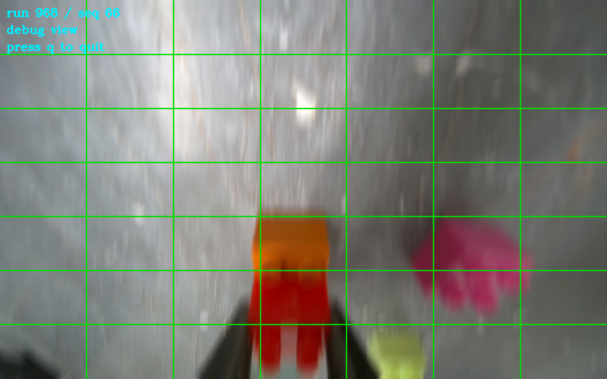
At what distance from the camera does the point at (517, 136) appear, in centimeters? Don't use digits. Eight centimetres.
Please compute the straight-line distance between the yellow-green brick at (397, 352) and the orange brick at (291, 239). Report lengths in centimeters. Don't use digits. Thirteen centimetres.
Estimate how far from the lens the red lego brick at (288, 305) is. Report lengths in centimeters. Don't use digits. Eight centimetres.
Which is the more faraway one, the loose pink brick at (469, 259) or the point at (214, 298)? The point at (214, 298).
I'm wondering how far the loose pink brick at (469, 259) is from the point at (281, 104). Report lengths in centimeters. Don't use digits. Ten centimetres.
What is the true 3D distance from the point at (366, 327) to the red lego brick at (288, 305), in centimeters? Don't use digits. Eleven centimetres.
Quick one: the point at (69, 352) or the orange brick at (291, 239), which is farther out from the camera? The point at (69, 352).
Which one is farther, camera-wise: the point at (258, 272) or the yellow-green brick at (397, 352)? The yellow-green brick at (397, 352).
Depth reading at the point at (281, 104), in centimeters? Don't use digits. Seven centimetres.
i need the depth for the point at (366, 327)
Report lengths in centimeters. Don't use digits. Sixteen centimetres.
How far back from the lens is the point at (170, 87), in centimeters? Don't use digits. Seven centimetres.
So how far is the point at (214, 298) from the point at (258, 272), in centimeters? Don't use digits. Seven centimetres.
